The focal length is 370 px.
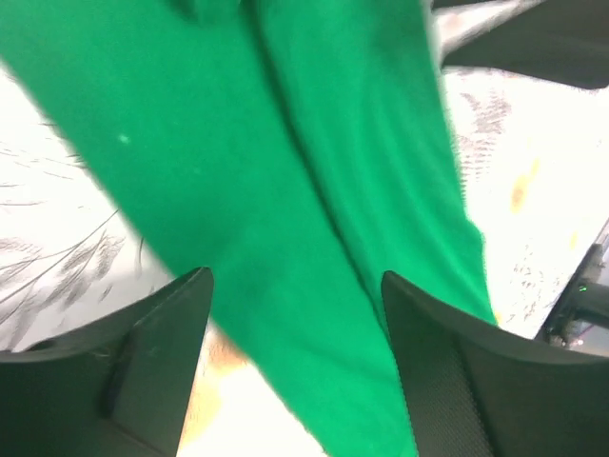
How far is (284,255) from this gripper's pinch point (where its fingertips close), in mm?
51

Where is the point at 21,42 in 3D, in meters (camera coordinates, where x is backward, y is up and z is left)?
(-0.117, 0.060, 0.087)

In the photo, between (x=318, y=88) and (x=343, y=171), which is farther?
(x=343, y=171)

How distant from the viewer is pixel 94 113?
5.23 inches

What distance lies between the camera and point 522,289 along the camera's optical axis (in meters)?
0.43

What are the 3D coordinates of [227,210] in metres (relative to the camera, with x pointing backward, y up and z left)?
(-0.174, 0.010, 0.032)

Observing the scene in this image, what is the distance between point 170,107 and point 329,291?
137 mm

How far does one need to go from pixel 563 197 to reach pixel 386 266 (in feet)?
1.11

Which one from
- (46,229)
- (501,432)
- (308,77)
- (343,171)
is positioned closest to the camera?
(501,432)

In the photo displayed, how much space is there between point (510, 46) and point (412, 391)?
16.5 cm

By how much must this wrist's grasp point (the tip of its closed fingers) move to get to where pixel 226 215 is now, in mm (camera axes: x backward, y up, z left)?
(-25, 26, 31)

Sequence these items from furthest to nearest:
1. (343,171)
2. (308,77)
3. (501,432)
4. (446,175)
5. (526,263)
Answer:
(526,263) → (446,175) → (343,171) → (308,77) → (501,432)

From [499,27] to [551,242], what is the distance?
38.3 centimetres

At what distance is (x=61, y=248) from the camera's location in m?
0.14

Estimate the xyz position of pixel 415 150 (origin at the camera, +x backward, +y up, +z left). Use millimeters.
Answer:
(-248, 54, -79)

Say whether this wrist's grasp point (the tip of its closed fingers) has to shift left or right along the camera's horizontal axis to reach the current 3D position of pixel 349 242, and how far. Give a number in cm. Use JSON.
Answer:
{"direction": "right", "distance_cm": 3.3}

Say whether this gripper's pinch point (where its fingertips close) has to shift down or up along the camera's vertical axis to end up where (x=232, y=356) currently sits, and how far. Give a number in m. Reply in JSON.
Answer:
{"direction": "down", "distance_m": 0.047}

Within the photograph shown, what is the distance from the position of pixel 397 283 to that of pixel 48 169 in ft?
0.41

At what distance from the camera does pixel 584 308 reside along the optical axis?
547 mm

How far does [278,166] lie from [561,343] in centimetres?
61.0

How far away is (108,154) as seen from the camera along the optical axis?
0.454 feet

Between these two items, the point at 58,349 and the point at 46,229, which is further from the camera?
the point at 46,229

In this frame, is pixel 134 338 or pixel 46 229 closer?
pixel 134 338

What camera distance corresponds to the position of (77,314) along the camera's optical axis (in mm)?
143

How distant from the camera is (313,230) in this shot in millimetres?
209

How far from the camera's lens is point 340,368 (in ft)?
0.82

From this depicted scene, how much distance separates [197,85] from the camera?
0.503 feet
